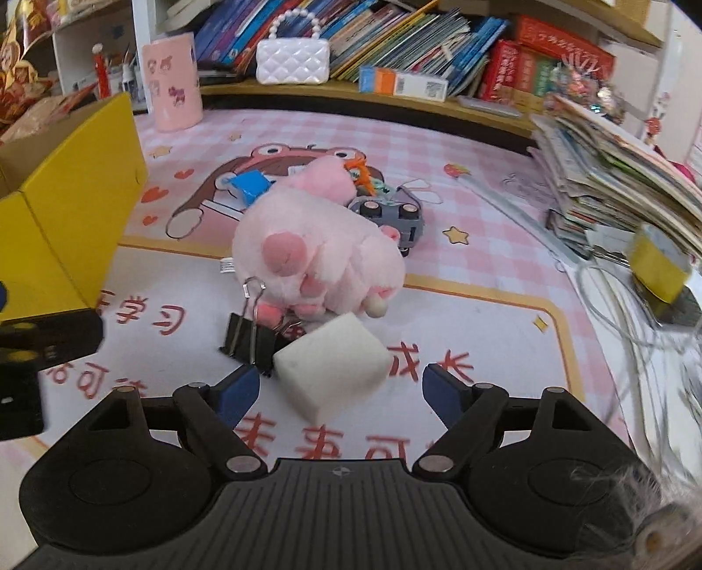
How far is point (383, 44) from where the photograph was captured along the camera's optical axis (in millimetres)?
442

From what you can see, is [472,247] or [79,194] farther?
[472,247]

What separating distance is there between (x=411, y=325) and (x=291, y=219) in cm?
10.9

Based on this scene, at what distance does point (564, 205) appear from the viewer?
1.072ft

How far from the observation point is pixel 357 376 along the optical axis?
0.530 ft

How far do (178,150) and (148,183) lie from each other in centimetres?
8.9

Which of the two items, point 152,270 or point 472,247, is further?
point 472,247

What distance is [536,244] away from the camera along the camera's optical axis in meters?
0.29

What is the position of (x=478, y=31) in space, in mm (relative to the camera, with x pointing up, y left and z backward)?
(448, -243, -394)

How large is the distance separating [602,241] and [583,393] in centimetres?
21.0

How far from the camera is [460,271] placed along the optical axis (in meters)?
0.25

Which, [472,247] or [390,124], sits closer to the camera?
[472,247]

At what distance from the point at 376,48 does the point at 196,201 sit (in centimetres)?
41.7

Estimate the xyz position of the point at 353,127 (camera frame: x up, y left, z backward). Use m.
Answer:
(0.240, -0.022, -0.442)

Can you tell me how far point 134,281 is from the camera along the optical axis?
0.750 feet

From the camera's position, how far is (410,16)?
0.39 metres

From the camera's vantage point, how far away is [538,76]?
1.473 ft

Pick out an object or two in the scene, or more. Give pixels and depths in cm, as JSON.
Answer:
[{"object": "clip", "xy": [247, 339], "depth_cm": 17.9}, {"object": "white cube", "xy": [333, 364], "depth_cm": 16.4}]
